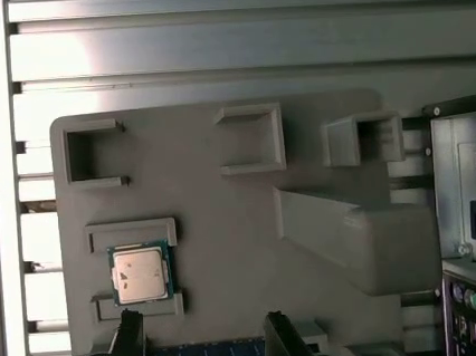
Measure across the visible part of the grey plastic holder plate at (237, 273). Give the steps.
Real size ≈ 15.3 cm
Edges: (214, 103), (235, 337)
Size in the image = sqrt((235 - 214)^2 + (337 - 103)^2) = 235 px
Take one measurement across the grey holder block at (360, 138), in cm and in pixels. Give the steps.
Real size ≈ 4.7 cm
Edges: (323, 142), (401, 135)
Size in the image = sqrt((401 - 323)^2 + (142 - 135)^2) = 78 px
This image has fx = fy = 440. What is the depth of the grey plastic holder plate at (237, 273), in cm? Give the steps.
Distance from the camera = focal length * real size / size in the image = 440 * 15.3 / 235 = 28.6 cm
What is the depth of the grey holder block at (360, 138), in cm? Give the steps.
Distance from the camera = focal length * real size / size in the image = 440 * 4.7 / 78 = 26.5 cm
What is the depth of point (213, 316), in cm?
28.8
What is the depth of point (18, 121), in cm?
29.3
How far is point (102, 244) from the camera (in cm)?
27.7
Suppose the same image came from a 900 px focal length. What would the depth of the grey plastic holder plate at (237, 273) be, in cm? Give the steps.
Distance from the camera = focal length * real size / size in the image = 900 * 15.3 / 235 = 58.6 cm
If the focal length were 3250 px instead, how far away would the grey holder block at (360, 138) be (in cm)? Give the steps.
Distance from the camera = focal length * real size / size in the image = 3250 * 4.7 / 78 = 195.8 cm
